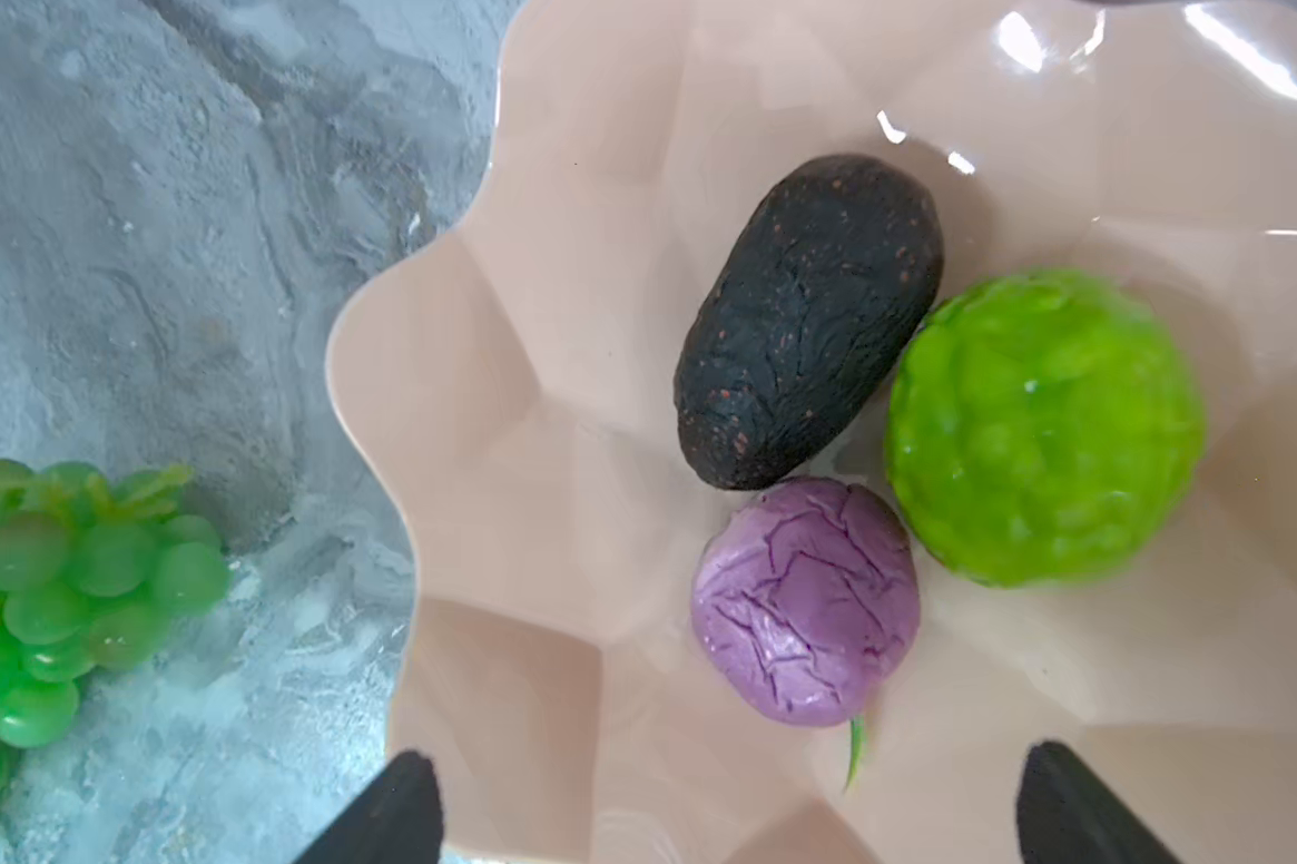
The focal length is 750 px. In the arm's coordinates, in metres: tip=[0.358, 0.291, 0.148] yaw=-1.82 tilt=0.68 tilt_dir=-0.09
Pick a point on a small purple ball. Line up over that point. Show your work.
Small purple ball: at (808, 610)
Spot straight below the gripper: (757, 675)
Offset right in the picture ≈ 0.011 m
Offset up in the picture ≈ 0.014 m
Picture right, in the arm's axes = (cos(yaw), sin(yaw)) = (cos(-1.82), sin(-1.82)) = (-0.247, -0.969)
Picture up, in the arm's axes = (-sin(yaw), cos(yaw)) = (0.969, -0.247)
Move = offset right * picture right + offset up * picture up = 0.011 * (-0.247, -0.969) + 0.014 * (0.969, -0.247) = (0.011, -0.014) m
New position = tip + move = (0.358, 0.291) + (0.011, -0.014) = (0.369, 0.277) m
Distance to move = sqrt(0.011^2 + (-0.014)^2) = 0.018 m
Lined up before the move (within 0.02 m)? 0.018 < 0.02, so yes
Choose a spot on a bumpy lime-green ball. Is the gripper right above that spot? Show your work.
Bumpy lime-green ball: at (1045, 420)
Spot straight below the gripper: (757, 675)
Offset right in the picture ≈ 0.059 m
Offset up in the picture ≈ 0.050 m
Picture right, in the arm's axes = (cos(yaw), sin(yaw)) = (cos(-1.82), sin(-1.82)) = (-0.247, -0.969)
Picture up, in the arm's axes = (-sin(yaw), cos(yaw)) = (0.969, -0.247)
Move = offset right * picture right + offset up * picture up = 0.059 * (-0.247, -0.969) + 0.050 * (0.969, -0.247) = (0.034, -0.070) m
New position = tip + move = (0.358, 0.291) + (0.034, -0.070) = (0.392, 0.221) m
Distance to move = sqrt(0.034^2 + (-0.070)^2) = 0.078 m
Lined up (within 0.02 m)? 0.078 >= 0.02, so no
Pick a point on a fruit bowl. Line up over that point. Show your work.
Fruit bowl: at (1112, 141)
Spot straight below the gripper: (757, 675)
Offset right in the picture ≈ 0.094 m
Offset up in the picture ≈ 0.123 m
Picture right, in the arm's axes = (cos(yaw), sin(yaw)) = (cos(-1.82), sin(-1.82)) = (-0.247, -0.969)
Picture up, in the arm's axes = (-sin(yaw), cos(yaw)) = (0.969, -0.247)
Move = offset right * picture right + offset up * picture up = 0.094 * (-0.247, -0.969) + 0.123 * (0.969, -0.247) = (0.096, -0.121) m
New position = tip + move = (0.358, 0.291) + (0.096, -0.121) = (0.454, 0.170) m
Distance to move = sqrt(0.096^2 + (-0.121)^2) = 0.154 m
Lined up before the move (within 0.02 m)? 0.154 >= 0.02, so no
